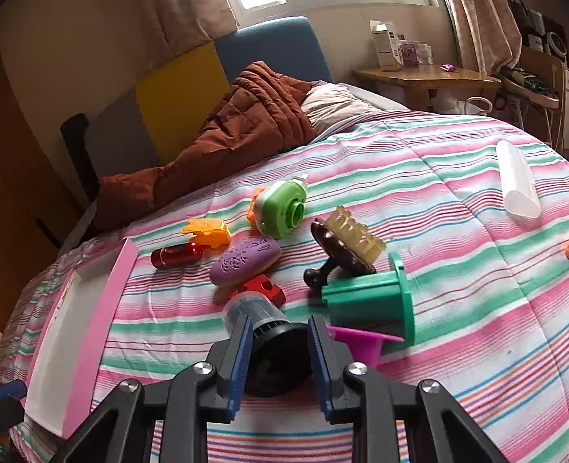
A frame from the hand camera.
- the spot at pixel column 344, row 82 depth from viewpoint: 1.042 m
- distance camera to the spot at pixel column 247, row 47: 0.742 m
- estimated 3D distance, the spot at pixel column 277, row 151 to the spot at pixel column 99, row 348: 0.424 m
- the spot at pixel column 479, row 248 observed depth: 0.176 m
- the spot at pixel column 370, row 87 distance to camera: 0.922 m
